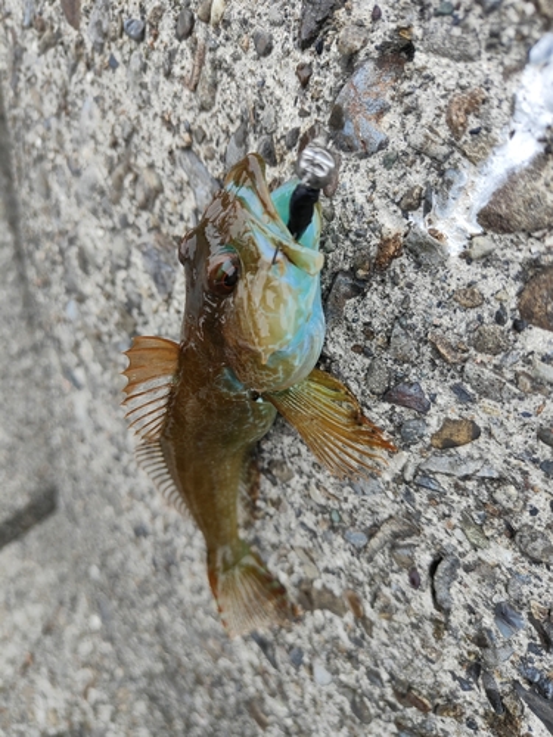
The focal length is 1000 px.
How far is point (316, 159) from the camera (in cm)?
19.4
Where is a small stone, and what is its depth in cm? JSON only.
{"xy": [364, 106], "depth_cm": 20.4}
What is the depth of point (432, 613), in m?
0.23
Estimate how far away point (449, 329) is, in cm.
20.5
